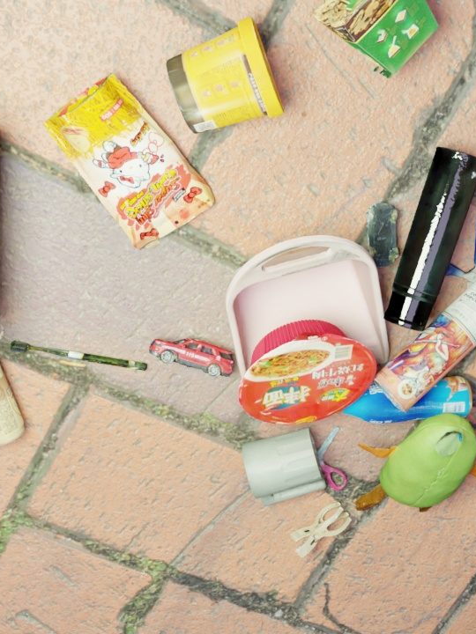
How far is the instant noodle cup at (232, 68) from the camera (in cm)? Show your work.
Edge pixels: (242, 19), (273, 117)
True size ≈ 12.4 cm
Apparent size = √((273 - 242)² + (117 - 19)²) = 103 px
Focal length ≈ 810 px
Distance = focal length · true size / apparent size = 810 · 12.4 / 103 = 97.5 cm
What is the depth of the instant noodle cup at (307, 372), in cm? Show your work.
Edge pixels: (244, 372), (377, 372)
True size ≈ 18.1 cm
Apparent size = 377 - 244 = 133 px
Distance = focal length · true size / apparent size = 810 · 18.1 / 133 = 110.2 cm
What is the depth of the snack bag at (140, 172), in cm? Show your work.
Edge pixels: (79, 95), (181, 226)
True size ≈ 21.0 cm
Apparent size = √((181 - 79)² + (226 - 95)²) = 166 px
Distance = focal length · true size / apparent size = 810 · 21.0 / 166 = 102.5 cm
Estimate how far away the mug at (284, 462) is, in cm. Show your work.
Edge pixels: (245, 474), (316, 454)
True size ≈ 11.0 cm
Apparent size = √((316 - 245)² + (474 - 454)²) = 74 px
Distance = focal length · true size / apparent size = 810 · 11.0 / 74 = 120.4 cm
